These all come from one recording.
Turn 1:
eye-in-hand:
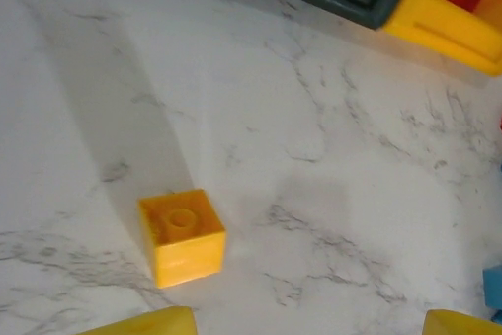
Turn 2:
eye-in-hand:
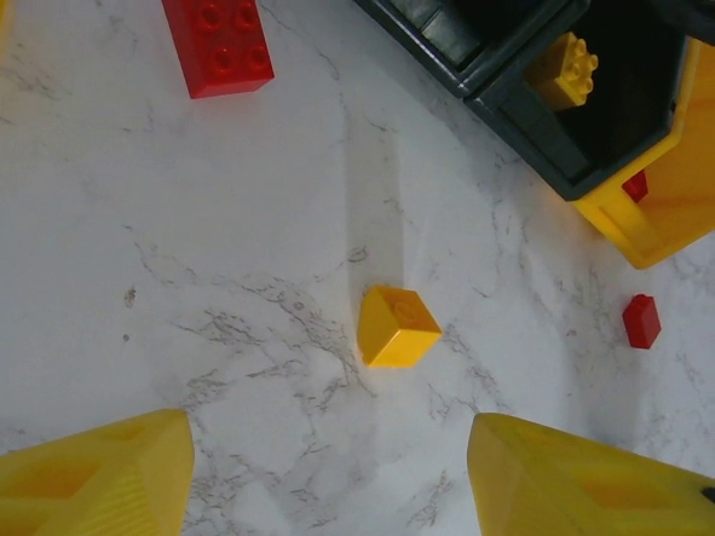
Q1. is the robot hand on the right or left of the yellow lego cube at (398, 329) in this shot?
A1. left

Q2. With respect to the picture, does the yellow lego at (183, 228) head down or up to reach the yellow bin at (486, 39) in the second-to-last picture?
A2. up

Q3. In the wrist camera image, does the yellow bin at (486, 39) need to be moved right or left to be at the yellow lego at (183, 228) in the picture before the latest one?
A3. left

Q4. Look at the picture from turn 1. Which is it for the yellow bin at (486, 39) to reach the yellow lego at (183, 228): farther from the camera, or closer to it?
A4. closer

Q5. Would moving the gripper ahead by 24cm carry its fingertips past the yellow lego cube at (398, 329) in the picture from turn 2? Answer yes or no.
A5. yes

